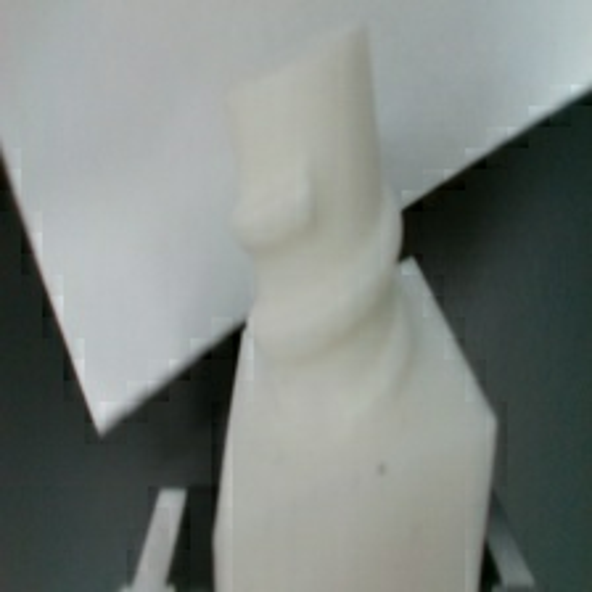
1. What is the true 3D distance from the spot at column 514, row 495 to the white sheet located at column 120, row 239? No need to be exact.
Approx. 11cm
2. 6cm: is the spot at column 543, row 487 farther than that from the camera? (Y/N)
Y
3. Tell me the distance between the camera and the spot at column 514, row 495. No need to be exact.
Approx. 12cm
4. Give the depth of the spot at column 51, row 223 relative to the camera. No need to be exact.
Approx. 8cm
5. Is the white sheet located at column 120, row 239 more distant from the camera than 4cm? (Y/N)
Y
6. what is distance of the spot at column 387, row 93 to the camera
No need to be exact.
Approx. 9cm
